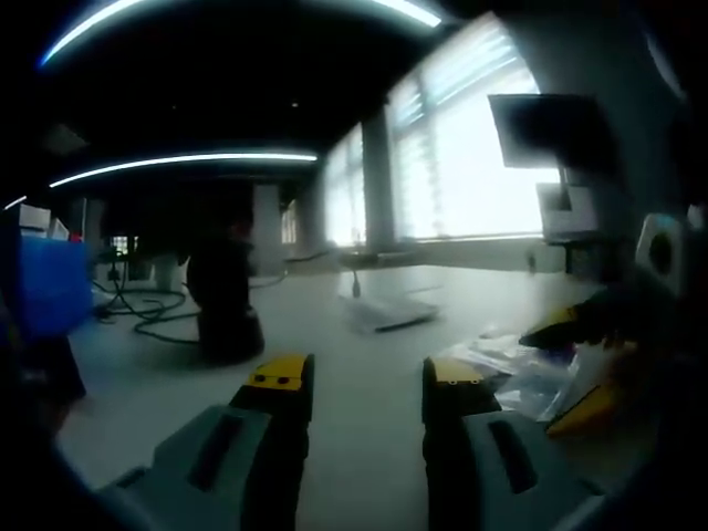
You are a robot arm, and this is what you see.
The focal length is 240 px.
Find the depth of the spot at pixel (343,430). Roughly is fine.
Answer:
roughly 157 millimeters
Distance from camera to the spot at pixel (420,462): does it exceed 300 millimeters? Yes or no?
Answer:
no
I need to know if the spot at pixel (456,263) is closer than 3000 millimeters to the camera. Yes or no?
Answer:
yes
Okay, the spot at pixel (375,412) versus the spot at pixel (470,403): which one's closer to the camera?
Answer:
the spot at pixel (470,403)
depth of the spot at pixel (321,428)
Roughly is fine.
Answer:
roughly 160 millimeters
